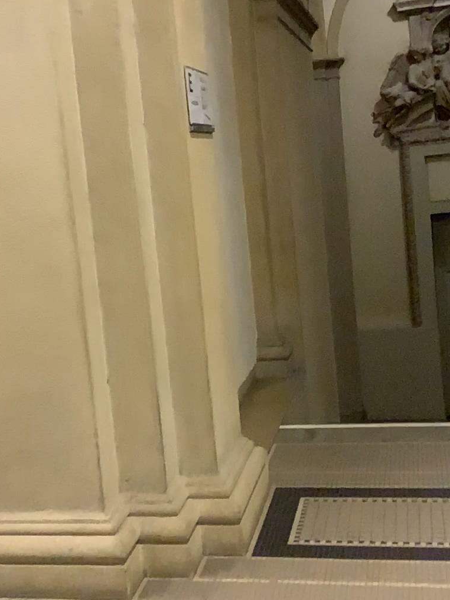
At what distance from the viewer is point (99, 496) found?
134 inches

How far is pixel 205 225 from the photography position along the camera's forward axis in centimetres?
366

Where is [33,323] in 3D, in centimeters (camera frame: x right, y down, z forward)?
(-67, 8, 325)

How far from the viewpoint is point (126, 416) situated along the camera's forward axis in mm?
3473

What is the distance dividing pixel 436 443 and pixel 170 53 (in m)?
2.40

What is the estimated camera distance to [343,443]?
483 cm

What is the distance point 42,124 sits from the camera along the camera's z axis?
313cm

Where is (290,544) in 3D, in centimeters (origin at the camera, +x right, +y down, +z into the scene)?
(24, 92, 360)

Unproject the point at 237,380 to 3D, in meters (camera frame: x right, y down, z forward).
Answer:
(0.05, 0.35, 4.12)

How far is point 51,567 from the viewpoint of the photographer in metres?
3.32

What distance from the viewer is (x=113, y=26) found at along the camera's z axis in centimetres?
325

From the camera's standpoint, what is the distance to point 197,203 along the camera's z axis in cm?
354

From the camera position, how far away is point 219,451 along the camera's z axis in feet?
12.4
